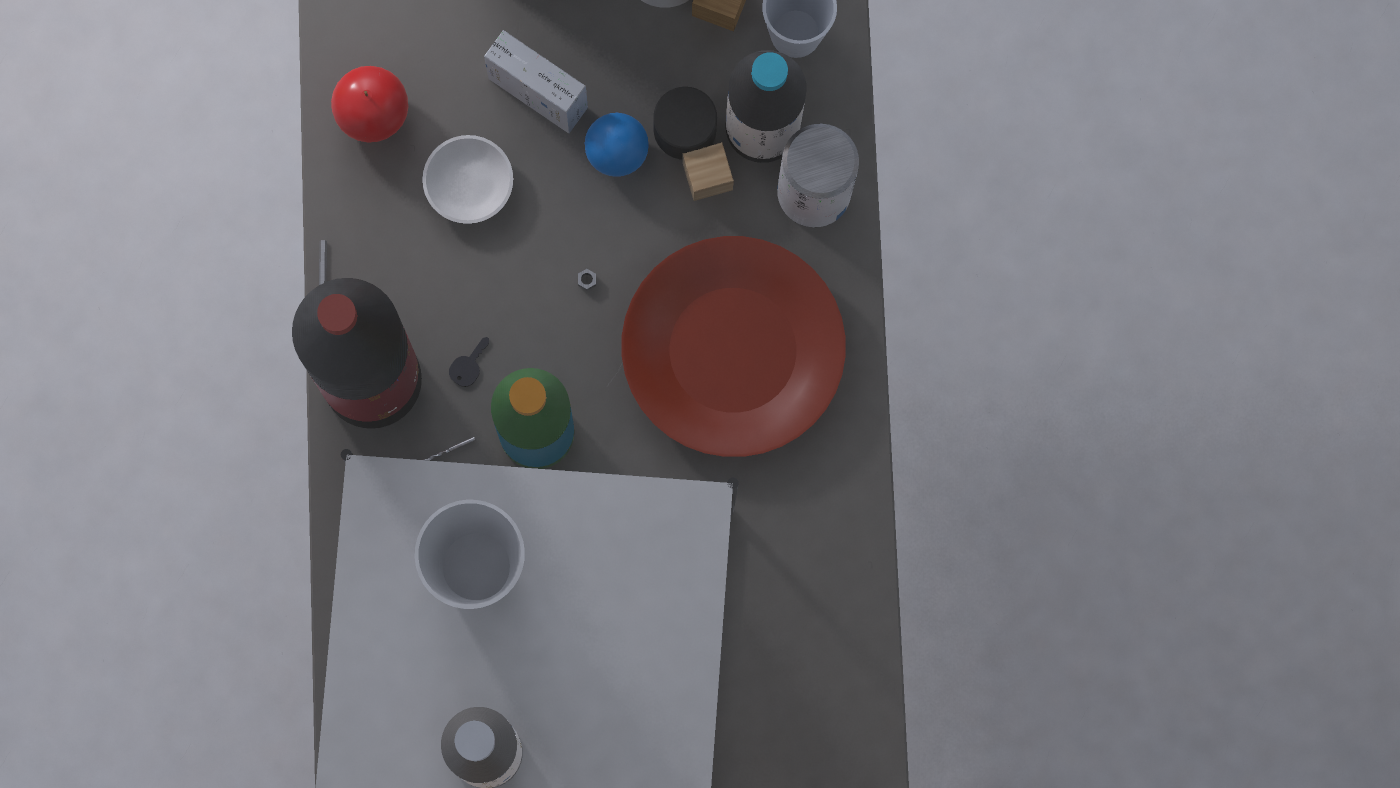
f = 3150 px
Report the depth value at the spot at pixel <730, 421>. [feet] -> 9.1 feet.
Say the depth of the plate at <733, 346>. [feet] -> 9.2 feet.
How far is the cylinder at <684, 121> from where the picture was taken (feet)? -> 9.1 feet.
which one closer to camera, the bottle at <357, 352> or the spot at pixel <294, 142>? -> The bottle at <357, 352>.
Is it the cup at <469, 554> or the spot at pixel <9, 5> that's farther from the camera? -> The spot at pixel <9, 5>.
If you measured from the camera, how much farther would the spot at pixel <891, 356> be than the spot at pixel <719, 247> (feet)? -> 2.7 feet.
